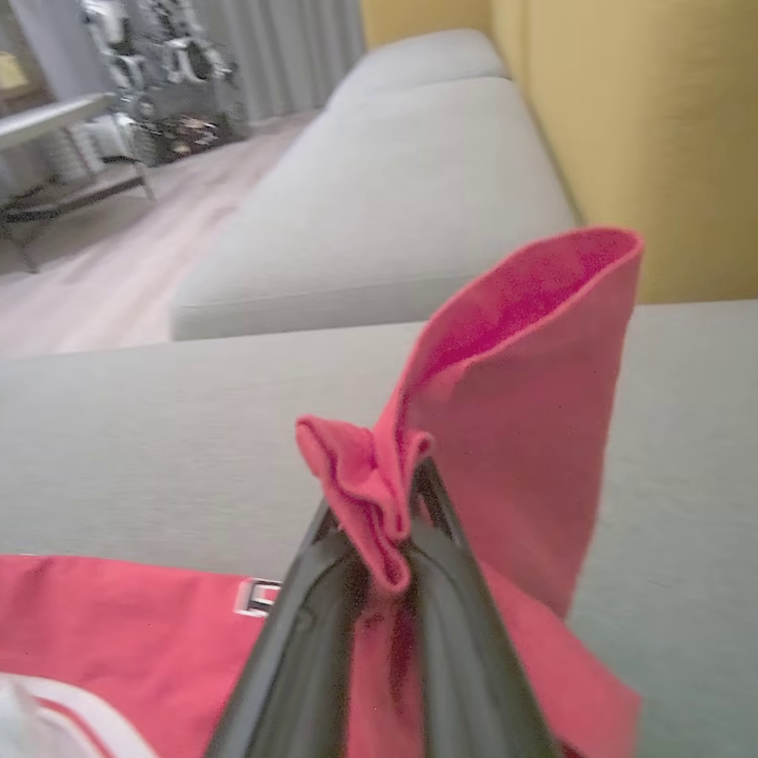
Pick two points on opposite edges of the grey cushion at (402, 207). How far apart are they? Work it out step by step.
Actual span ≈ 56.6 cm
Endpoints: (192, 269), (551, 164)
Span in the image = √((551 − 192)² + (269 − 164)²) = 374 px
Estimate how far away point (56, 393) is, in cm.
48.7
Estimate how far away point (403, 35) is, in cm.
243.1
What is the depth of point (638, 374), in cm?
35.0
